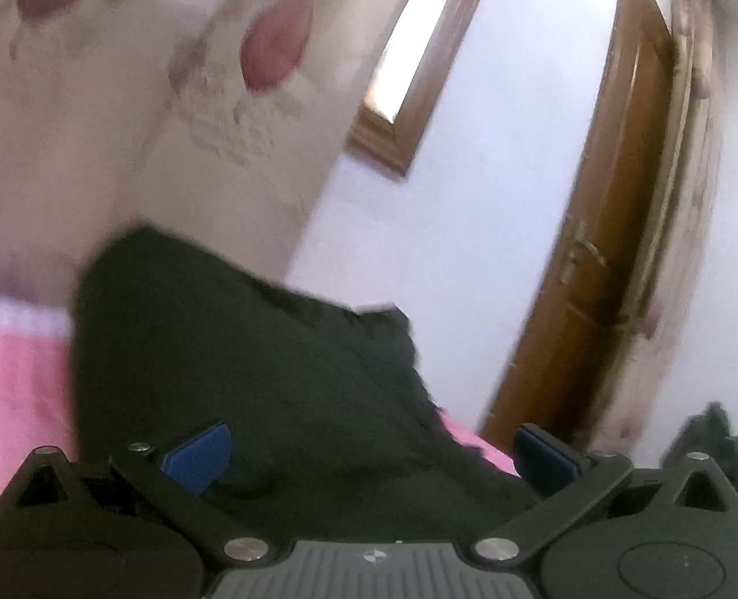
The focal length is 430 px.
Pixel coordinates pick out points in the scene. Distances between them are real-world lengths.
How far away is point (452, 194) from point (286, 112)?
1.106 ft

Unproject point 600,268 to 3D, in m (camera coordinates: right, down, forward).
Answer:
(0.582, -0.085, 0.961)

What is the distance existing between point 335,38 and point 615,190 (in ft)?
2.64

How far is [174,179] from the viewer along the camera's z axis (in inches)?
17.50

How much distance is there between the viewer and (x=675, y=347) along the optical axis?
1061mm

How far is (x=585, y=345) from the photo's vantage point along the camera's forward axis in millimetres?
1010

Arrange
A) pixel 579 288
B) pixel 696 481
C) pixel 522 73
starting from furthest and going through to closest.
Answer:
pixel 579 288
pixel 522 73
pixel 696 481

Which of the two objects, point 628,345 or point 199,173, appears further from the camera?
point 628,345

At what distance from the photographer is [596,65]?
83.0 cm

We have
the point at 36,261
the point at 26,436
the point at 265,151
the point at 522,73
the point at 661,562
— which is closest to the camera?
the point at 661,562

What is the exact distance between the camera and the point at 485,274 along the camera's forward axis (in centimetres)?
79.9

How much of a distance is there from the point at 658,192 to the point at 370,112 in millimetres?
897

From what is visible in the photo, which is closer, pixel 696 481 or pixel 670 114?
pixel 696 481

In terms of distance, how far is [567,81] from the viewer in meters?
0.79

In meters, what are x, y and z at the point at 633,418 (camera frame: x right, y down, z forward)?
(0.771, 0.337, 1.032)

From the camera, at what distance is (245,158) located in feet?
1.59

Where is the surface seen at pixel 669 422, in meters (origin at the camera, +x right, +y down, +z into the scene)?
(0.931, 0.366, 1.036)

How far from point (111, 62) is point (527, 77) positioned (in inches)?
28.89

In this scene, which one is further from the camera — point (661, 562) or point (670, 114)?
point (670, 114)

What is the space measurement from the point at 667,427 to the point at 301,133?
1288 millimetres

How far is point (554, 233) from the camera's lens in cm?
86.7

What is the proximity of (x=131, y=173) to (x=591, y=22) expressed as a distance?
1074 mm

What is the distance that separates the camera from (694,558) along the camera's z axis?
0.139ft
